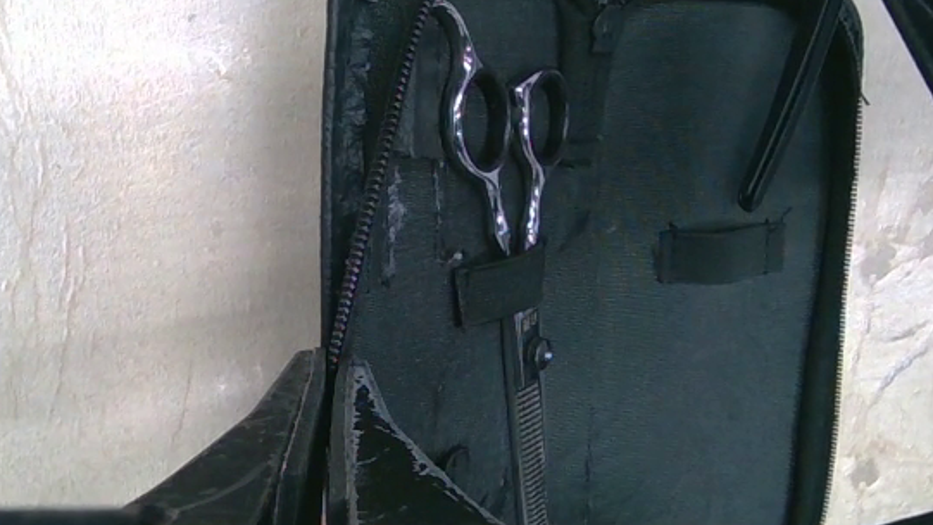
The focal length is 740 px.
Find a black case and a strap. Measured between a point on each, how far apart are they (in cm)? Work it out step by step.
Black case: pixel (692, 325), depth ≈ 23.9 cm
Strap: pixel (702, 256), depth ≈ 23.3 cm
Offset in the image plane ≈ 2.2 cm
Depth offset = 23.9 - 23.3 = 0.6 cm
Distance = √(offset in the image plane² + depth offset²) = √(2.2² + 0.6²) = 2.3 cm
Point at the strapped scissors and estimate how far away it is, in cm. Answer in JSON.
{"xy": [509, 104], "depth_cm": 19.5}
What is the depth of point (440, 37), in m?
0.180
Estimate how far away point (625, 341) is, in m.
0.232
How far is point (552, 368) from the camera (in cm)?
22.5
